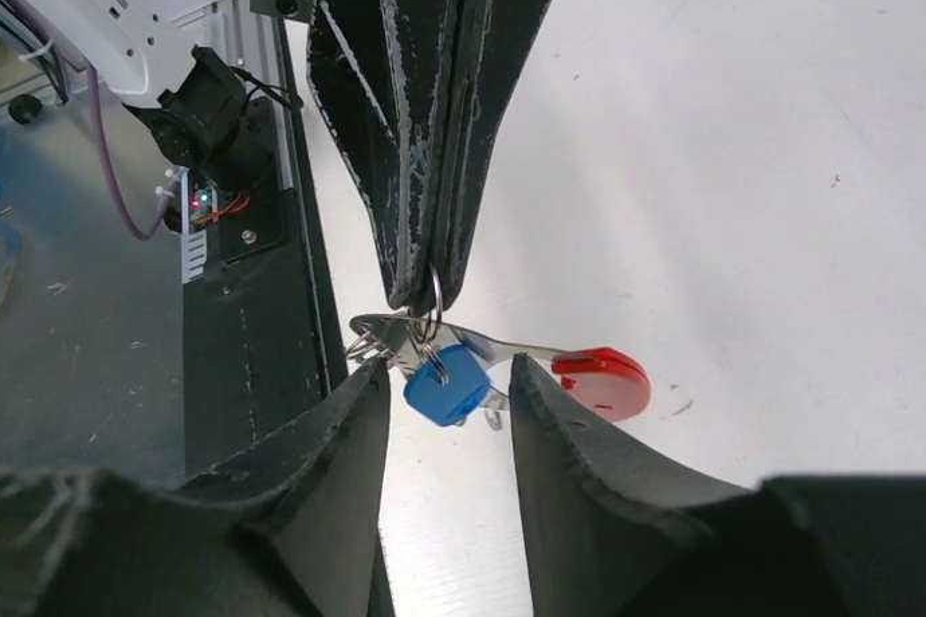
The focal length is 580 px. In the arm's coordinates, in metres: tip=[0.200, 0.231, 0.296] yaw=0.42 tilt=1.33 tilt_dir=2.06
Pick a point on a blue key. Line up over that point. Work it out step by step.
Blue key: at (447, 401)
Going straight down, the gripper lands at: (450, 370)
Offset right in the image ≈ -0.003 m
Offset up in the image ≈ -0.006 m
Image right, in the arm's axes = (cos(yaw), sin(yaw)) = (cos(0.42), sin(0.42)) = (0.913, 0.408)
Image up, in the arm's axes = (-sin(yaw), cos(yaw)) = (-0.408, 0.913)
Move = offset right × image right + offset up × image up = -0.003 × (0.913, 0.408) + (-0.006) × (-0.408, 0.913) = (0.000, -0.007) m
Goal = tip + move = (0.200, 0.231) + (0.000, -0.007) = (0.200, 0.224) m
Distance to move = √(0.000² + (-0.007)²) = 0.007 m
Lined up before the move (within 0.02 m)? 0.007 < 0.02, so yes
